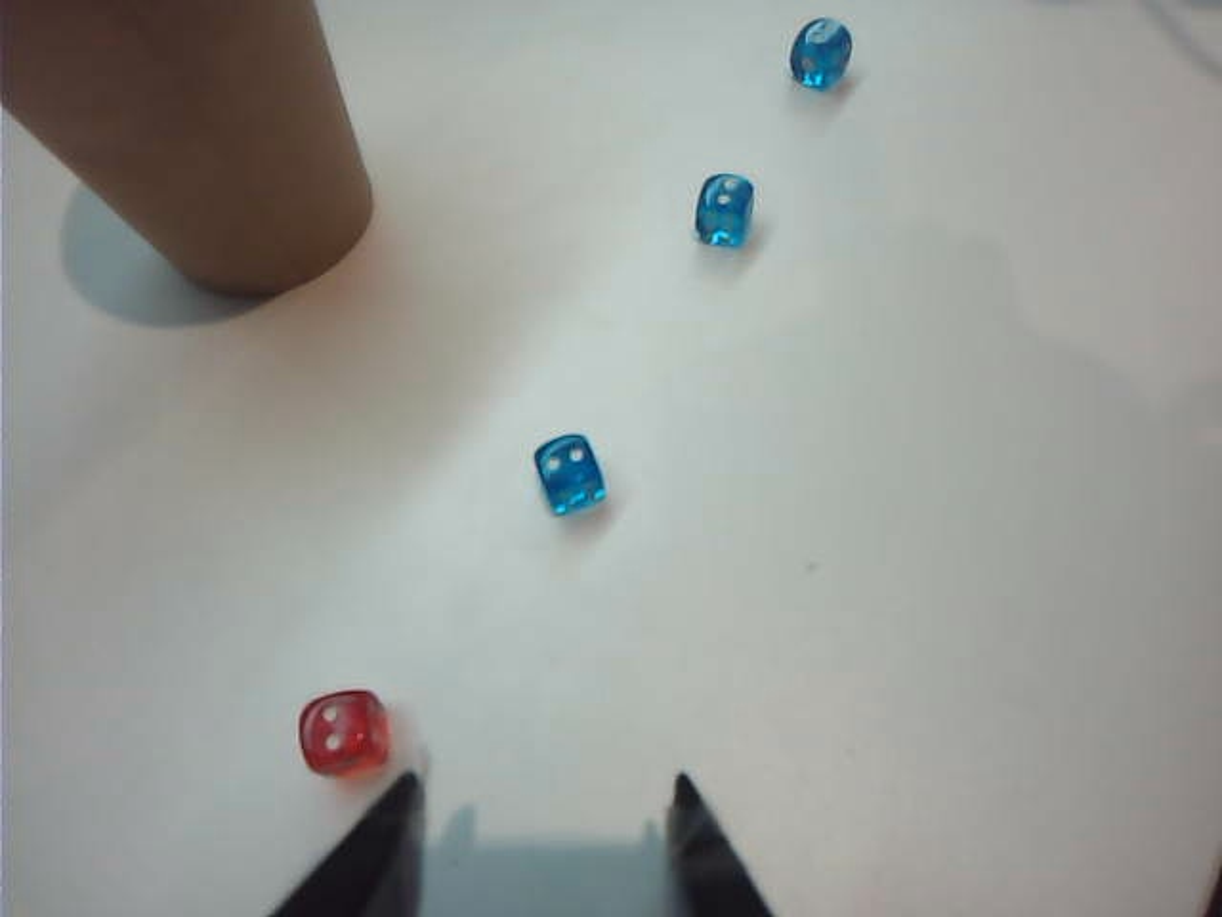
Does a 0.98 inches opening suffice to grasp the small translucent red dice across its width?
Yes
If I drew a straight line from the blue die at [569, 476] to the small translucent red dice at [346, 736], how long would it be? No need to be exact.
About 2 inches
